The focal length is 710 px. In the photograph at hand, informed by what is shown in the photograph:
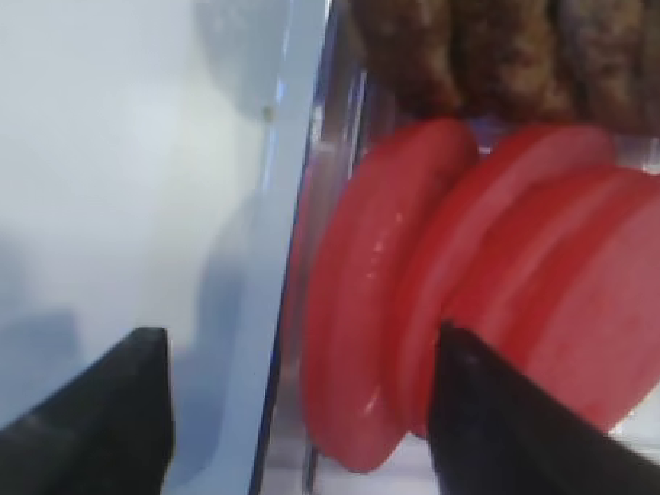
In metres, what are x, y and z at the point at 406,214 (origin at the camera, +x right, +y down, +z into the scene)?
(0.015, -0.007, 0.142)

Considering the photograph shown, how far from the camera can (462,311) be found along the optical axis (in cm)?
14.9

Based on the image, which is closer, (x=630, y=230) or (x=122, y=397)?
(x=122, y=397)

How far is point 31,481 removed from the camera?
0.230ft

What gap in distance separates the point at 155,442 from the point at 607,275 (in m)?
0.10

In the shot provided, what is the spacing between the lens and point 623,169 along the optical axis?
0.526 ft

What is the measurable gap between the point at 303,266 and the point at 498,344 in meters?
0.06

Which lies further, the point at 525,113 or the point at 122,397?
the point at 525,113

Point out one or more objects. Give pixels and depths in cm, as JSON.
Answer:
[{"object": "red tomato slices", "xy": [520, 288], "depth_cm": 15.0}]

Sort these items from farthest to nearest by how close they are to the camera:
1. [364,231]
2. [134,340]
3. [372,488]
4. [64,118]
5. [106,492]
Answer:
[372,488] → [64,118] → [364,231] → [134,340] → [106,492]

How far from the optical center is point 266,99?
0.18 m

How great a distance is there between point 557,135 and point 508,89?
1.5cm

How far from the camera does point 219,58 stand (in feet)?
0.59

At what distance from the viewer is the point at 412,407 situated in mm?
155

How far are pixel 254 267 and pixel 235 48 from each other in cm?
5.8

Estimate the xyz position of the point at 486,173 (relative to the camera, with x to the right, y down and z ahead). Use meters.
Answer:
(0.032, -0.015, 0.145)

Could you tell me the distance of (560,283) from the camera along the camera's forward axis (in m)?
0.15

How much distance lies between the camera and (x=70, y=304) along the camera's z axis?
18.5cm
